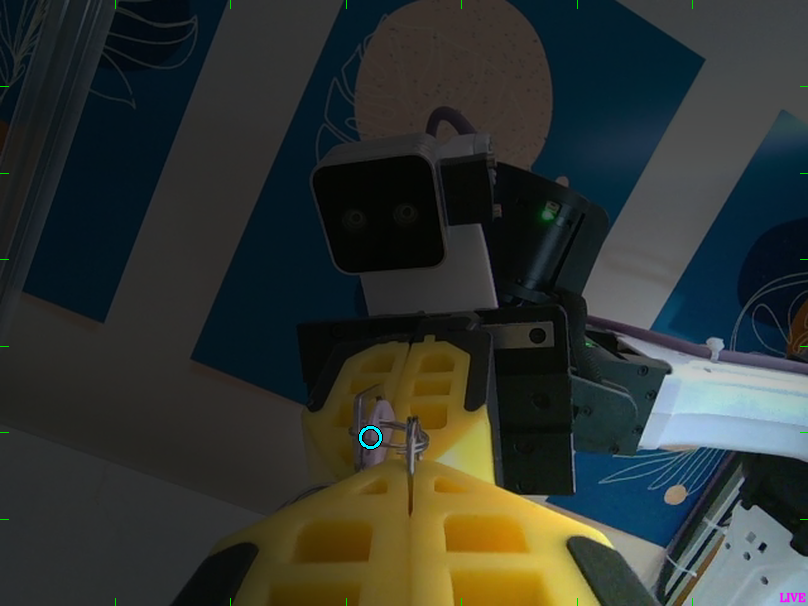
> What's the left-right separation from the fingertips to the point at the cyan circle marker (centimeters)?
0.9 centimetres to the left to line up with the point at the cyan circle marker.
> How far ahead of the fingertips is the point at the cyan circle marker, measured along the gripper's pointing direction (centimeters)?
Approximately 1.6 centimetres.
